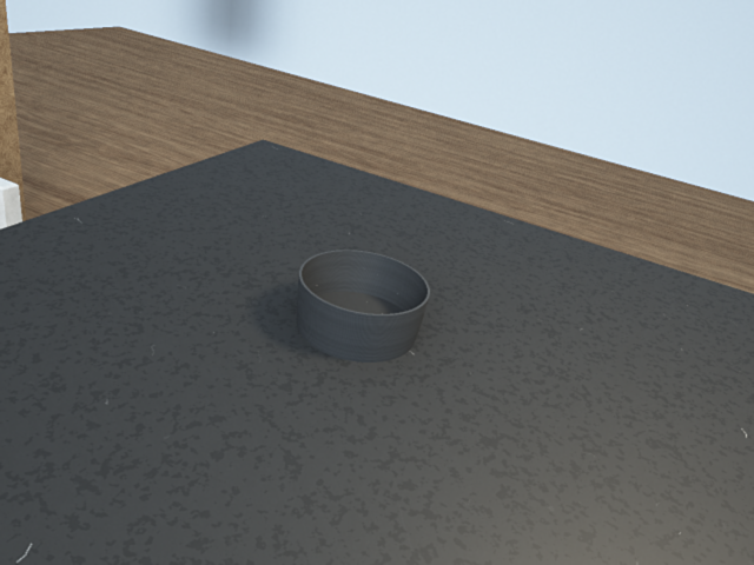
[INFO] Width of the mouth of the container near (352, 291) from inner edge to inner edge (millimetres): 92
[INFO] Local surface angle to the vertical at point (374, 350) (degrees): 5
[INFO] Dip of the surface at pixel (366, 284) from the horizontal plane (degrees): 85
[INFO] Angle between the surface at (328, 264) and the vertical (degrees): 2
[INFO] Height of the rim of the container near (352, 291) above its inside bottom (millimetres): 36
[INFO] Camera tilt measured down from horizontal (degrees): 28
